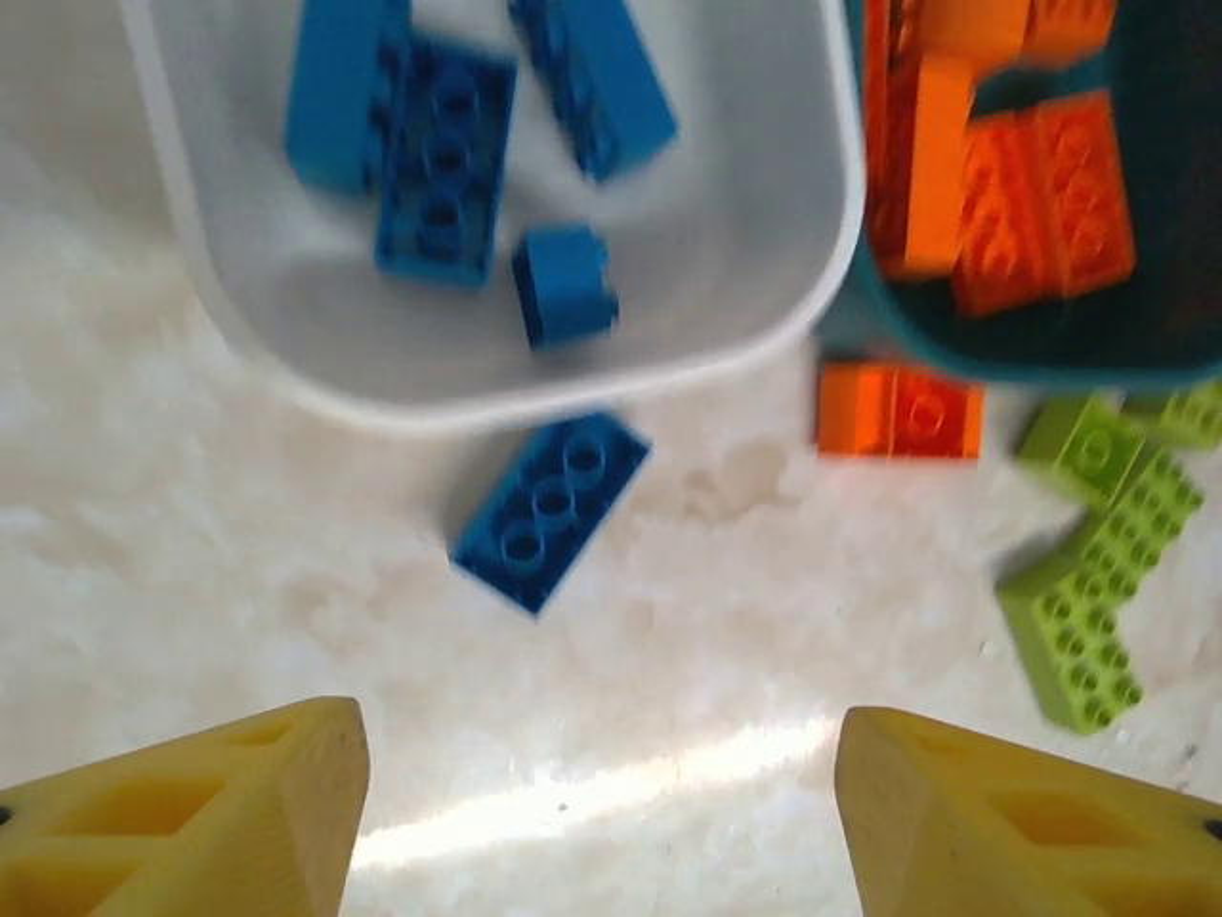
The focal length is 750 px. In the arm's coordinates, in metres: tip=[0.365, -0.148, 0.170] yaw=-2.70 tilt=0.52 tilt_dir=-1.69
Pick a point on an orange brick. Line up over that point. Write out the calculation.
Orange brick: at (898, 411)
Going straight down, the gripper lands at: (470, 573)
Gap right in the picture ≈ 0.145 m
Gap up in the picture ≈ 0.051 m
Picture right, in the arm's axes = (cos(yaw), sin(yaw)) = (cos(-2.70), sin(-2.70)) = (-0.904, -0.427)
Picture up, in the arm's axes = (-sin(yaw), cos(yaw)) = (0.427, -0.904)
Move = gap right × picture right + gap up × picture up = 0.145 × (-0.904, -0.427) + 0.051 × (0.427, -0.904) = (-0.109, -0.108) m
New position = tip + move = (0.365, -0.148) + (-0.109, -0.108) = (0.256, -0.256) m
Distance to move = √((-0.109)² + (-0.108)²) = 0.153 m
Already lined up (within 0.02 m)? 0.153 ≥ 0.02, so no
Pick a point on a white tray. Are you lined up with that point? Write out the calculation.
White tray: at (747, 228)
Going straight down, the gripper lands at: (470, 573)
Gap right in the picture ≈ 0.083 m
Gap up in the picture ≈ 0.106 m
Picture right, in the arm's axes = (cos(yaw), sin(yaw)) = (cos(-2.70), sin(-2.70)) = (-0.904, -0.427)
Picture up, in the arm's axes = (-sin(yaw), cos(yaw)) = (0.427, -0.904)
Move = gap right × picture right + gap up × picture up = 0.083 × (-0.904, -0.427) + 0.106 × (0.427, -0.904) = (-0.030, -0.131) m
New position = tip + move = (0.365, -0.148) + (-0.030, -0.131) = (0.335, -0.279) m
Distance to move = √((-0.030)² + (-0.131)²) = 0.134 m
Lined up (within 0.02 m)? 0.134 ≥ 0.02, so no
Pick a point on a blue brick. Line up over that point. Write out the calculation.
Blue brick: at (550, 505)
Going straight down, the gripper lands at: (470, 573)
Gap right in the picture ≈ 0.024 m
Gap up in the picture ≈ 0.020 m
Picture right, in the arm's axes = (cos(yaw), sin(yaw)) = (cos(-2.70), sin(-2.70)) = (-0.904, -0.427)
Picture up, in the arm's axes = (-sin(yaw), cos(yaw)) = (0.427, -0.904)
Move = gap right × picture right + gap up × picture up = 0.024 × (-0.904, -0.427) + 0.020 × (0.427, -0.904) = (-0.013, -0.028) m
New position = tip + move = (0.365, -0.148) + (-0.013, -0.028) = (0.352, -0.176) m
Distance to move = √((-0.013)² + (-0.028)²) = 0.031 m
Already lined up (within 0.02 m)? 0.031 ≥ 0.02, so no
